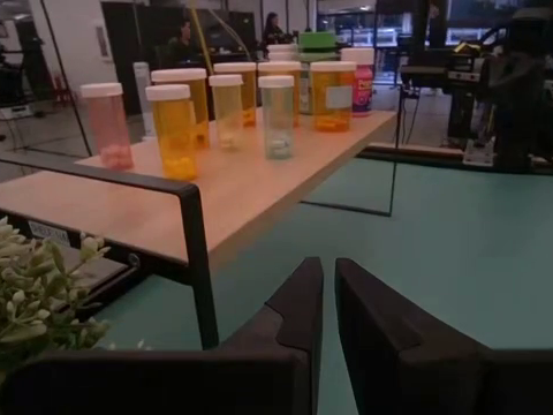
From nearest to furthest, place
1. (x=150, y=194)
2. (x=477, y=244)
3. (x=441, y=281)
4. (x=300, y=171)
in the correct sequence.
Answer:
(x=150, y=194) → (x=300, y=171) → (x=441, y=281) → (x=477, y=244)

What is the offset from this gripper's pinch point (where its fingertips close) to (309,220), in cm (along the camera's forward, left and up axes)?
(40.9, -3.1, 0.2)

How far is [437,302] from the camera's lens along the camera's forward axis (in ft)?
1.121

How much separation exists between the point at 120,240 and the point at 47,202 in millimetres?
83

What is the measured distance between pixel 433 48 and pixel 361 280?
1287mm

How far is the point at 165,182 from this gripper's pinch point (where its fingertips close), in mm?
84

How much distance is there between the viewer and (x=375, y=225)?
49.5cm

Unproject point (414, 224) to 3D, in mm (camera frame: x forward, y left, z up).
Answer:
(491, -185, -22)

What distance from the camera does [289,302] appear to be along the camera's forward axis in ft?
0.248

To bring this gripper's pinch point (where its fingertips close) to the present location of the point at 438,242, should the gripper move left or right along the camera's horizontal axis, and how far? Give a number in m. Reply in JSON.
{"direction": "right", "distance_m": 0.181}

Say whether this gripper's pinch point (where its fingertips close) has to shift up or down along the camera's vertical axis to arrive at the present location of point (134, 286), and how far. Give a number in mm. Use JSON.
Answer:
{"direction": "down", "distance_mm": 63}

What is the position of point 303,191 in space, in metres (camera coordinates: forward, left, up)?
(0.244, -0.018, 0.010)

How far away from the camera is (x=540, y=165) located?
0.634 metres

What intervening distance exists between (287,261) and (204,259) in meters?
0.269

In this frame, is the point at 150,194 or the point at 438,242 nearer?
the point at 150,194

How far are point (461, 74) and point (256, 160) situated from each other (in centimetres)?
40.5

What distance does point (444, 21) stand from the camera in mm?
1101

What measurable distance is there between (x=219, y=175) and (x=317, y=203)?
1.072 ft

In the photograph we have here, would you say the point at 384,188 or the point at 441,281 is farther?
the point at 384,188

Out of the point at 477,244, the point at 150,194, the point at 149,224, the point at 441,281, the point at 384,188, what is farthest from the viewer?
the point at 384,188

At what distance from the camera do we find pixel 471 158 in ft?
2.219

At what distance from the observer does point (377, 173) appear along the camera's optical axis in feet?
2.212

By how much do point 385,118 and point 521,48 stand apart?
0.228 m

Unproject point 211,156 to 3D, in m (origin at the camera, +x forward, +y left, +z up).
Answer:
(0.304, 0.052, 0.041)

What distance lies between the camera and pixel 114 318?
1.158 ft

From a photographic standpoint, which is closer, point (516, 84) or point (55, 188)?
point (55, 188)

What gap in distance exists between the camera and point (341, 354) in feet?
0.957
